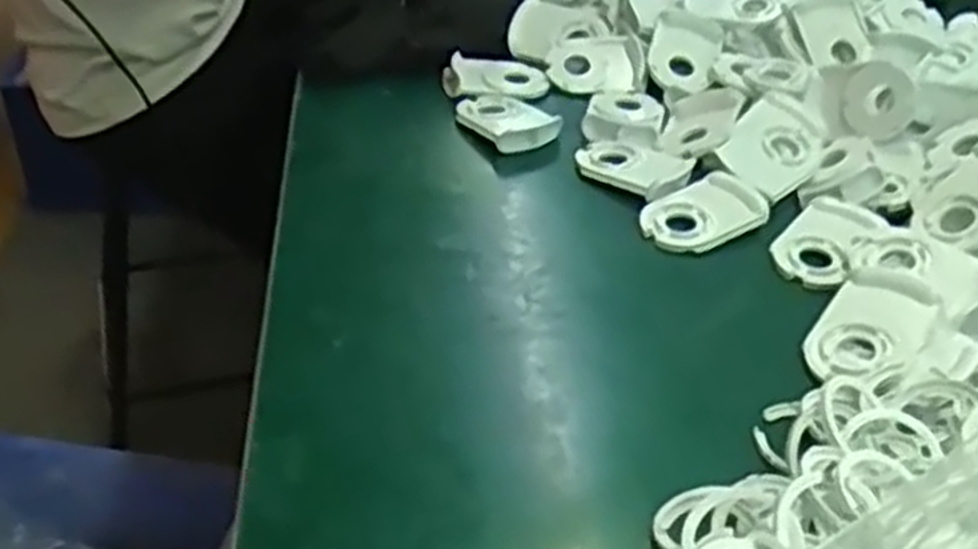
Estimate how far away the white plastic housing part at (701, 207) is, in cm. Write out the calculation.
Endpoints: (653, 241), (757, 190)
Actual size ≈ 7.7 cm
Apparent size = √((757 - 653)² + (241 - 190)²) = 116 px
Focal length ≈ 1030 px
Depth = focal length × actual size / apparent size = 1030 × 7.7 / 116 = 68.4 cm
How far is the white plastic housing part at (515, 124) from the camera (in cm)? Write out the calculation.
Endpoints: (456, 104), (550, 142)
Actual size ≈ 7.7 cm
Apparent size = √((550 - 456)² + (142 - 104)²) = 101 px
Depth = focal length × actual size / apparent size = 1030 × 7.7 / 101 = 78.5 cm
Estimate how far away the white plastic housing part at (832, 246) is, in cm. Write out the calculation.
Endpoints: (855, 205), (790, 279)
Actual size ≈ 6.4 cm
Apparent size = √((855 - 790)² + (279 - 205)²) = 98 px
Depth = focal length × actual size / apparent size = 1030 × 6.4 / 98 = 67.3 cm
